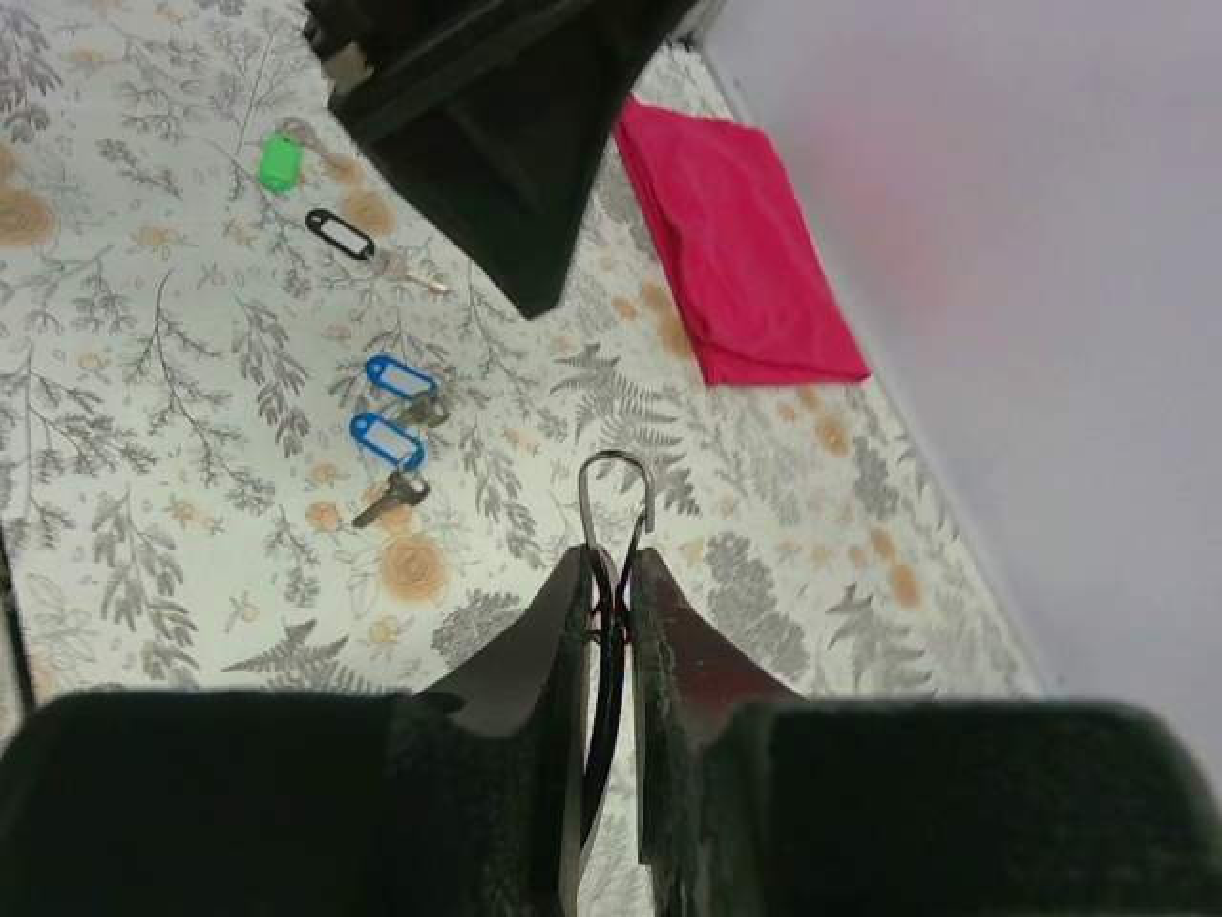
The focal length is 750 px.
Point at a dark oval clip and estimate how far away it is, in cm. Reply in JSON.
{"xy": [325, 224], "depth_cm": 50.2}
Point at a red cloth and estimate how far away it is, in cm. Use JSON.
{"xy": [728, 228], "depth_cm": 70.0}
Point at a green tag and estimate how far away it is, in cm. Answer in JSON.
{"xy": [281, 153], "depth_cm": 50.6}
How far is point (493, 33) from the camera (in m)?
0.153
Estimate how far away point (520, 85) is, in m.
0.174
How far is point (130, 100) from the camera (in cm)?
47.1
